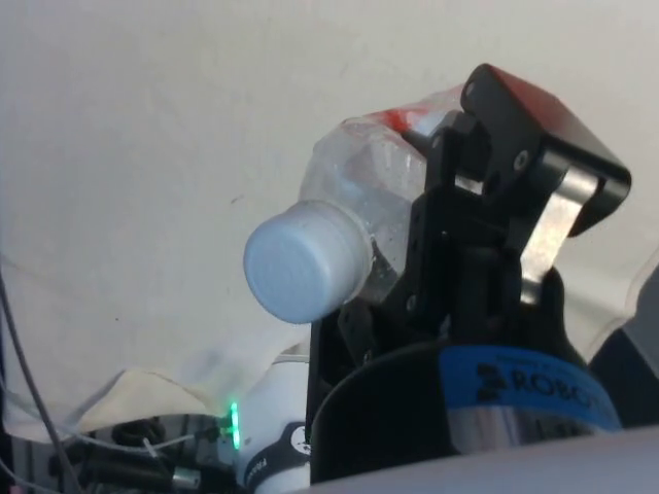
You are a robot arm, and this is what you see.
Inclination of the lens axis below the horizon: 51 degrees
